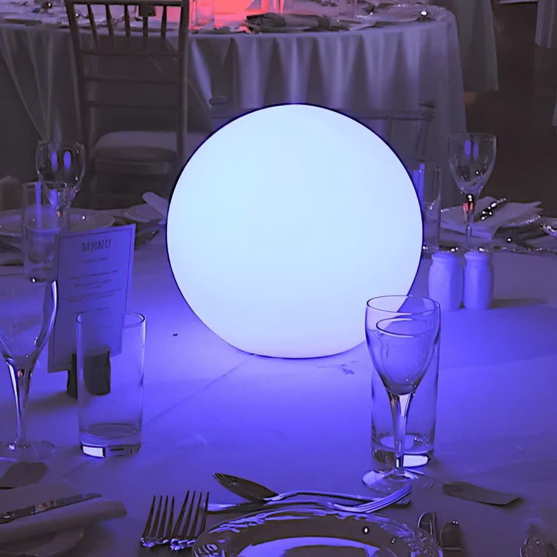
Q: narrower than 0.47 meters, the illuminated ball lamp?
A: Yes
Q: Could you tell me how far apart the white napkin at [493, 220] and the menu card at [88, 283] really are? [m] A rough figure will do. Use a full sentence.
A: A string stretched from the white napkin at [493, 220] to the menu card at [88, 283] would measure 0.8 meters.
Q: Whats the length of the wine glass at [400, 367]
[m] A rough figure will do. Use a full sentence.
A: The object referred to as the wine glass at [400, 367] is roughly 0.2 meters long.
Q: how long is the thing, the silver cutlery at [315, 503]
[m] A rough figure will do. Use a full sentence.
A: From one end to the other, the silver cutlery at [315, 503] is roughly 0.2 meters.
